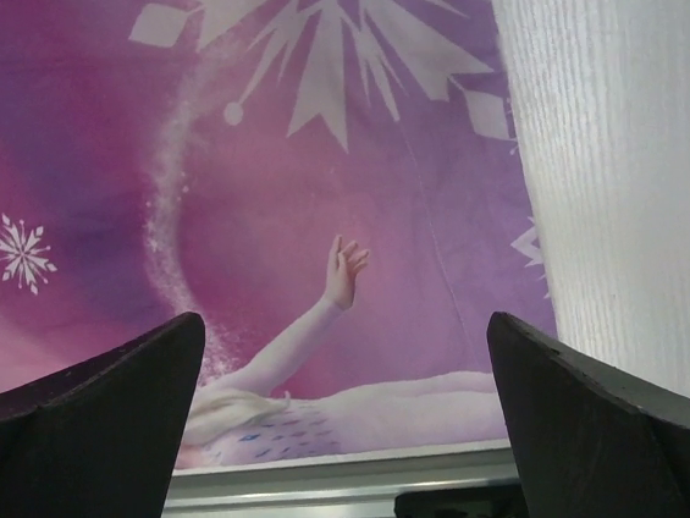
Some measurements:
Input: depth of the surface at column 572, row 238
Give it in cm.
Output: roughly 21.9 cm
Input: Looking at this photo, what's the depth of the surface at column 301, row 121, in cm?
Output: roughly 20.4 cm
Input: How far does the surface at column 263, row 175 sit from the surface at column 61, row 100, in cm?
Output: roughly 9.6 cm
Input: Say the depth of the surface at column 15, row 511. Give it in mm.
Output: roughly 67 mm
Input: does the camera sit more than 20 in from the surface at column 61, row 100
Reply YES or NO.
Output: NO
